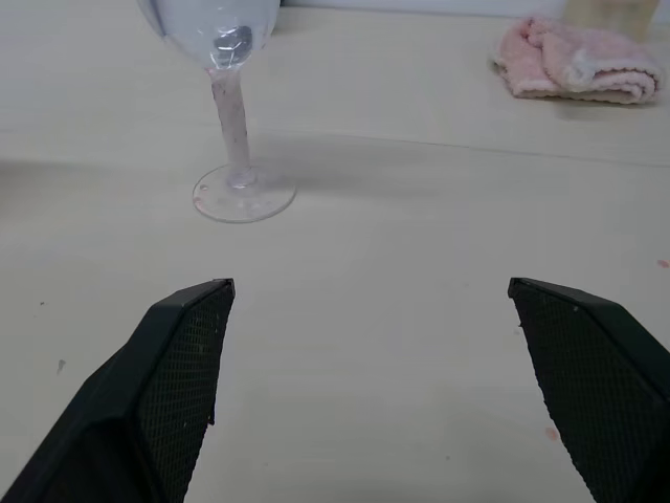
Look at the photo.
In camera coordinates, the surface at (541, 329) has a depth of 9.1 centimetres.
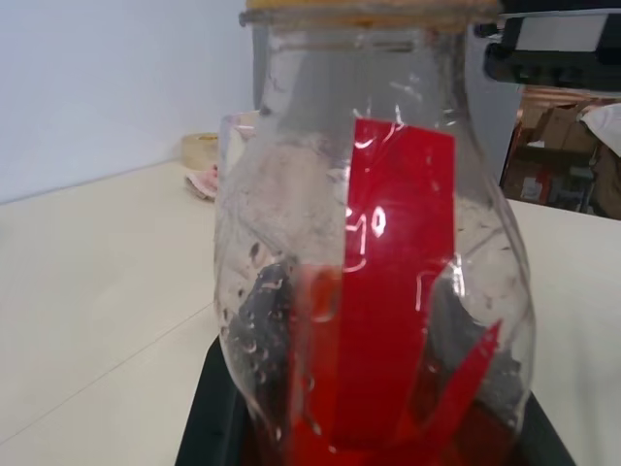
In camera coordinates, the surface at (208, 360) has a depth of 7.1 centimetres.
